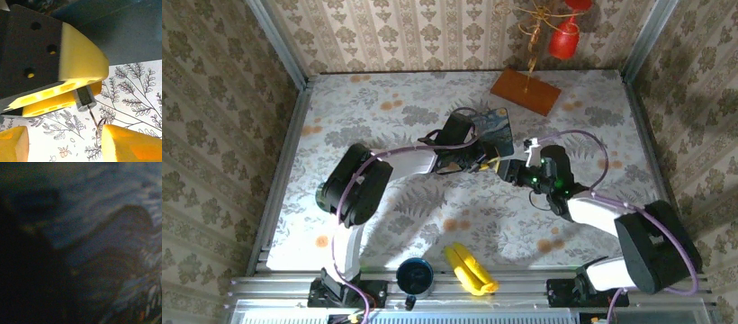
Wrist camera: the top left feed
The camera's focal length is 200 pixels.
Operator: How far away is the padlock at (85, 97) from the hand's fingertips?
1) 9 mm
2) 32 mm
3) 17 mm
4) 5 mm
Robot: 2
